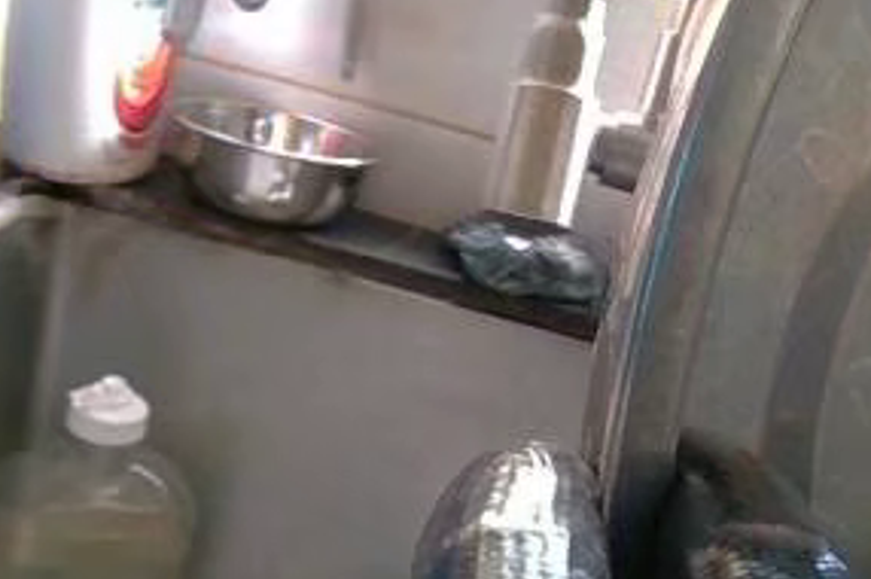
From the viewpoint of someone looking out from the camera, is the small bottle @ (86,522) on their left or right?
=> Left.
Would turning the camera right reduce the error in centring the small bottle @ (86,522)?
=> No.
